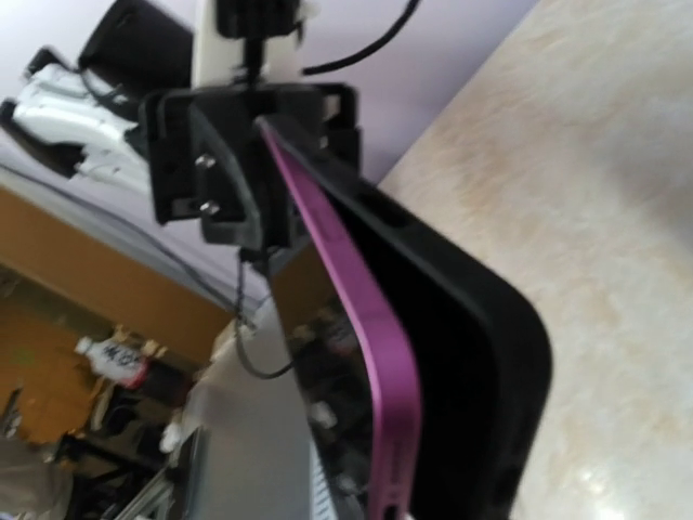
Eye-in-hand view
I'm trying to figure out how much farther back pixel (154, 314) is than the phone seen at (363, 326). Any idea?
61.2 in.
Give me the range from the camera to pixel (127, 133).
14.9 in.
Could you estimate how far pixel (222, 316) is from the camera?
66.0 in.
